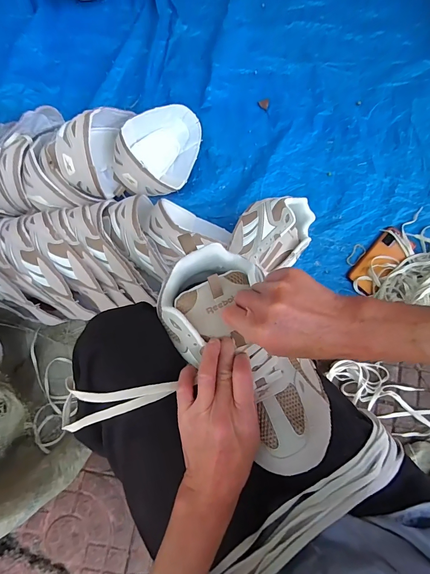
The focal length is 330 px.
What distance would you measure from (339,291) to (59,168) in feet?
2.091

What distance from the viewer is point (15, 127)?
65.5 cm

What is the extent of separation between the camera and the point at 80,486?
666 millimetres

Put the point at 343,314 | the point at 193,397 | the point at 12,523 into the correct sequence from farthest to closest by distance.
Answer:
the point at 12,523 > the point at 193,397 > the point at 343,314

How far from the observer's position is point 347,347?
0.846 feet

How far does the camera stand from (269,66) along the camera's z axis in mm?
839

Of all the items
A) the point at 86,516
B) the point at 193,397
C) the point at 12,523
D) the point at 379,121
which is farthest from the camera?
the point at 379,121

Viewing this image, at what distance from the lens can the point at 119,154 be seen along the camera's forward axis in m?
0.674

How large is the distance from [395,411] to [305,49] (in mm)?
908

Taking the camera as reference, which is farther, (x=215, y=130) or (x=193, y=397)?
(x=215, y=130)

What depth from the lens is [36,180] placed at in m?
0.644

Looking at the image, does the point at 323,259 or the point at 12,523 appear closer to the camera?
the point at 12,523

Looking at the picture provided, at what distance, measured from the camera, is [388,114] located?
2.635 ft

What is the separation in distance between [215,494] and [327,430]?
13.2 cm

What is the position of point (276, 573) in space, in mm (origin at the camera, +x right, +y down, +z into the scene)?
(59, 274, 312)

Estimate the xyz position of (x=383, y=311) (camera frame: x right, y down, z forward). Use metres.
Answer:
(0.131, 0.019, 0.254)

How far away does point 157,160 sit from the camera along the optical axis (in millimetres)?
769

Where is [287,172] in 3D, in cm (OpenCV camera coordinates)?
(17.5, -27.6, 78.8)

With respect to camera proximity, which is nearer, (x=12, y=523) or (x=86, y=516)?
(x=12, y=523)

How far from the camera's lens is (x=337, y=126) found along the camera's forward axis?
80.3cm

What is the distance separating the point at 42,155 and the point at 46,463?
562 millimetres

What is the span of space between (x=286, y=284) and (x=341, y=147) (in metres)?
0.673

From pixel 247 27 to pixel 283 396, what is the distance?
0.923 metres
